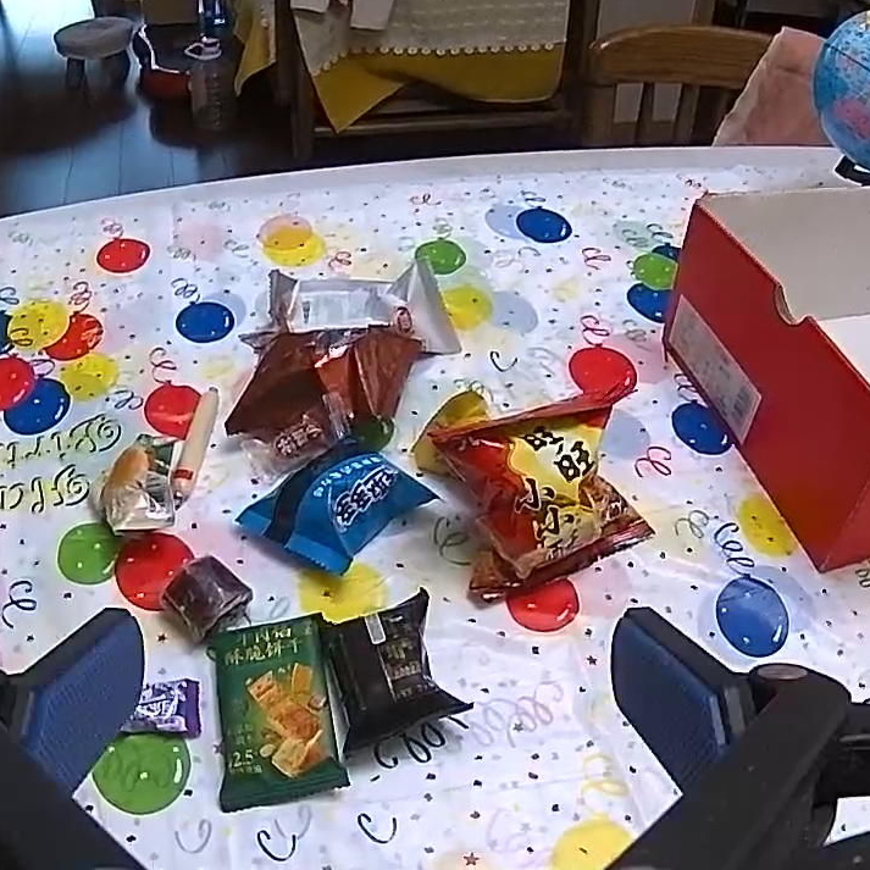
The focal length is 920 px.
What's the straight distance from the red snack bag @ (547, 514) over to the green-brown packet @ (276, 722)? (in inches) The distance is about 6.1 in.
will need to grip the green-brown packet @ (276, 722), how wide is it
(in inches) About 1.9 in across.
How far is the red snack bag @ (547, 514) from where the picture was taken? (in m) 0.414 m from the camera.
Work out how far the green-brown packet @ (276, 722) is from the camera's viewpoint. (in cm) Approximately 36.7 cm.
